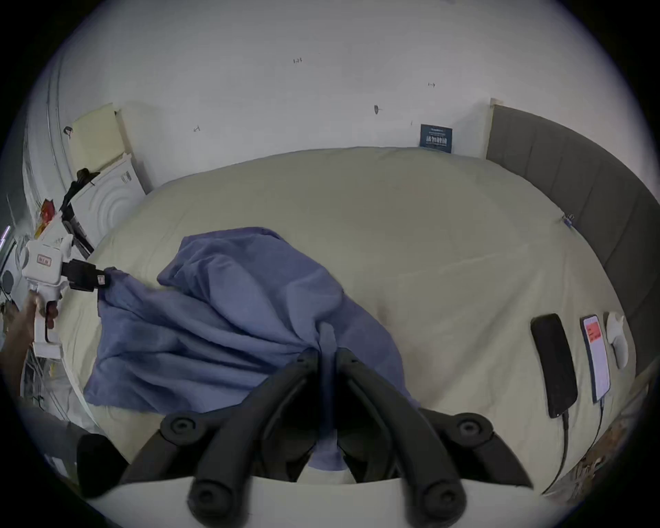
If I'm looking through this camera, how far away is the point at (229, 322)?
7.2 inches

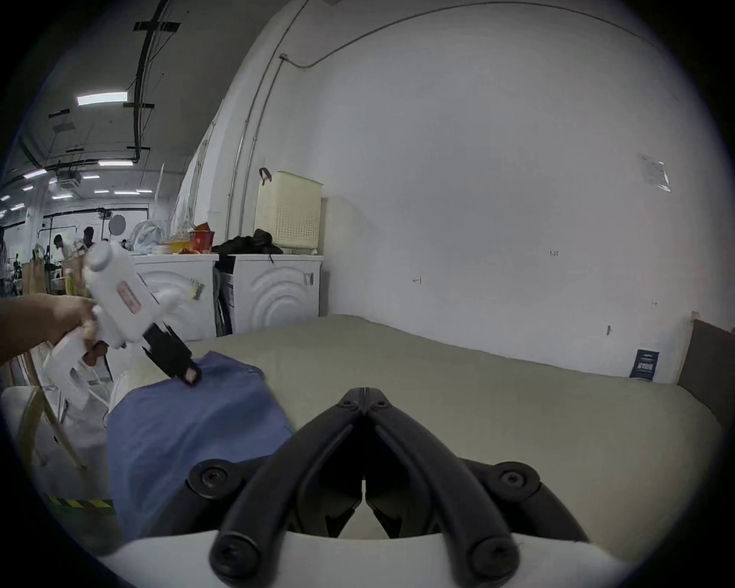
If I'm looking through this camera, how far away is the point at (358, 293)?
51.6 inches

